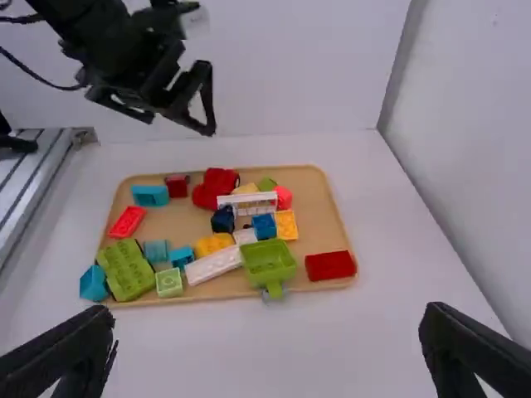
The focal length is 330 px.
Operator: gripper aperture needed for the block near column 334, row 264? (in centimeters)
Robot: About 3.7 cm.
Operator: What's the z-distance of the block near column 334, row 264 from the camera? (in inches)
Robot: Around 17.9 in.
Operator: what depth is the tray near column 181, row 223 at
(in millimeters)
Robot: 535 mm from the camera.
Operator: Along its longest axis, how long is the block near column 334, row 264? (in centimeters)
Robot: Maybe 7.0 cm.
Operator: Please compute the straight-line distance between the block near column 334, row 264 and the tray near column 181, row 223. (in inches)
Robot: roughly 10.0 in
